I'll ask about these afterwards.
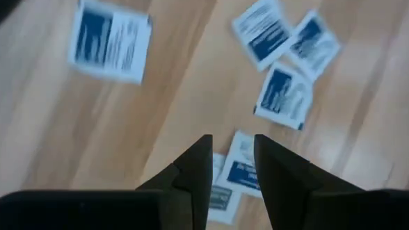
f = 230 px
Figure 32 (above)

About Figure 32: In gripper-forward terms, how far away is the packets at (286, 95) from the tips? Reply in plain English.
Counting only the direction the gripper points, the packets at (286, 95) is ahead of the jaw tips by 9.9 cm.
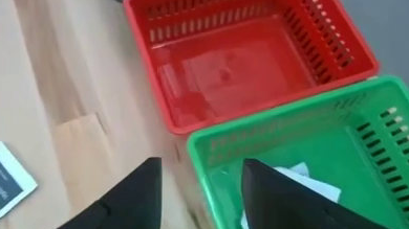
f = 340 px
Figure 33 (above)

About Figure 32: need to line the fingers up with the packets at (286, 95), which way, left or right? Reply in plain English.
In the photo, the packets at (286, 95) is found to the right of the gripper.
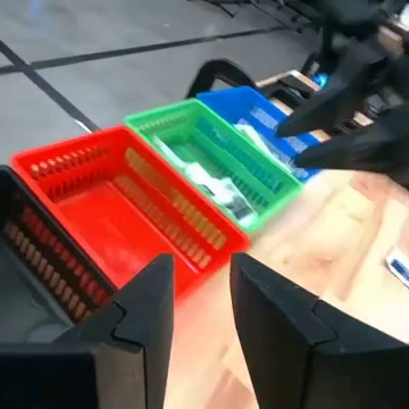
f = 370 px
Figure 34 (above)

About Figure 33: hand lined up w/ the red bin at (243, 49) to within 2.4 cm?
No
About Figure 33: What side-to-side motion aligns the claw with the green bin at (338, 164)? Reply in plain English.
In the left-right direction, the green bin at (338, 164) is displaced from the claw by 11.6 cm right.
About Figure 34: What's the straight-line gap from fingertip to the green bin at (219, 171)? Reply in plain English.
The distance separating the green bin at (219, 171) from the fingertips is 30.9 cm.
